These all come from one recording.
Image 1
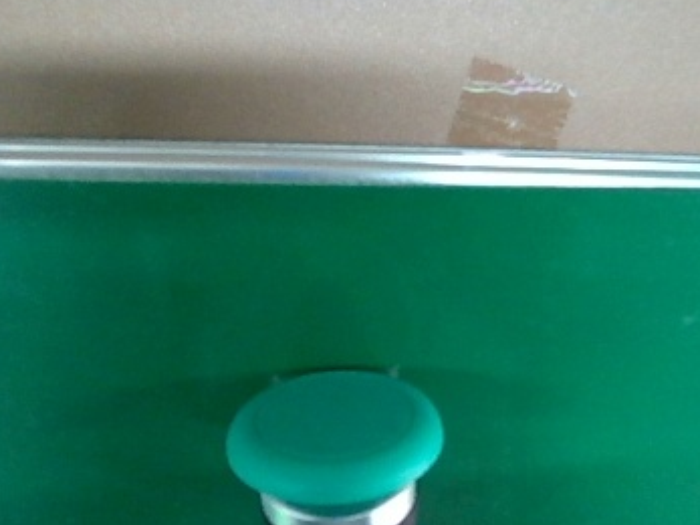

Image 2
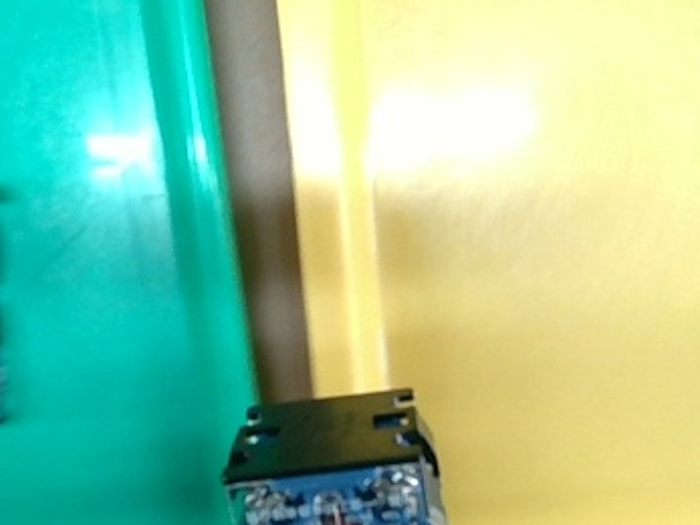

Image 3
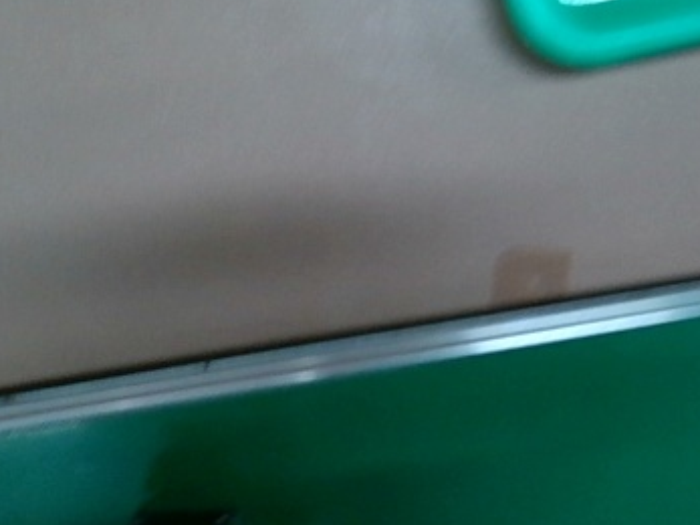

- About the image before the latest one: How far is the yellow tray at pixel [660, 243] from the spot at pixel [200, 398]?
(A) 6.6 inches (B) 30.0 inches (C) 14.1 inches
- (A)
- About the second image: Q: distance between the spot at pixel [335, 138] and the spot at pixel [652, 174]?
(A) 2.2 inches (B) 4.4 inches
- (B)
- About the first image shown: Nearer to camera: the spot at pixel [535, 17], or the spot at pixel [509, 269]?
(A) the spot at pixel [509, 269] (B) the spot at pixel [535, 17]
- (A)
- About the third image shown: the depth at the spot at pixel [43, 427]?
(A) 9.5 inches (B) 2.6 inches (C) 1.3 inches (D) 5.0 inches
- (A)
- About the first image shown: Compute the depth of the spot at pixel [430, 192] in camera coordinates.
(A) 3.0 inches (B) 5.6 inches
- (B)
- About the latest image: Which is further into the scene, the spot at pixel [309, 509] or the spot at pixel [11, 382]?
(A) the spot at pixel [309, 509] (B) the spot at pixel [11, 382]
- (B)
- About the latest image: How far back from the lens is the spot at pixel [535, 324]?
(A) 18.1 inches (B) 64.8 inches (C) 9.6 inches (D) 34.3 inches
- (C)
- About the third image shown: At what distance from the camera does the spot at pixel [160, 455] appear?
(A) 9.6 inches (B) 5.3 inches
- (A)
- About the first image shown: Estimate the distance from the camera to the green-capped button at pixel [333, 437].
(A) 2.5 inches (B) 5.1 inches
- (B)
